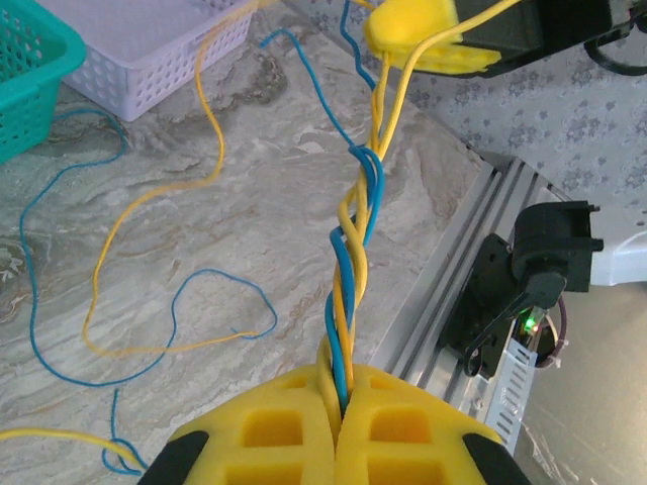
Query: Give the depth of the spot at (166, 173) relative to the camera.
A) 1305 mm
B) 406 mm
C) 728 mm
Result: B
Query: Camera distance of the spot at (512, 255)?
A) 425 mm
B) 847 mm
C) 1688 mm
D) 3363 mm
Result: A
Query: Would you say the spot at (186, 235) sits under 600 mm away from the camera?
A) Yes
B) No
Result: A
